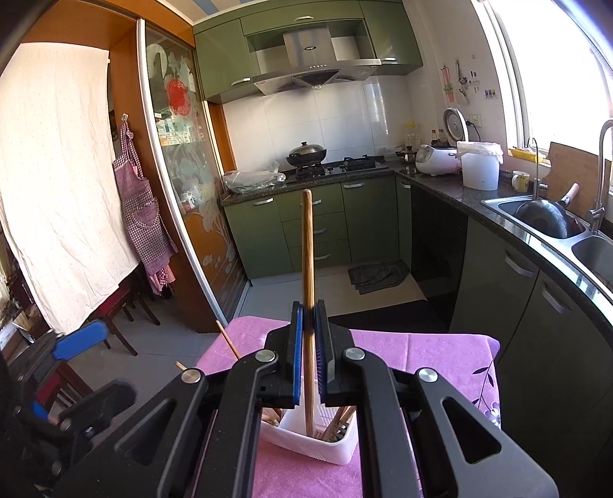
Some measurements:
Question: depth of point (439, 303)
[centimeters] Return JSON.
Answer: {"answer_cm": 114.9}

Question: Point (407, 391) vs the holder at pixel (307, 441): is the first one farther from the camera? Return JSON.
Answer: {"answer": false}

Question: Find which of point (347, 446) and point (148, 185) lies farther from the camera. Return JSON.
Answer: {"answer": "point (148, 185)"}

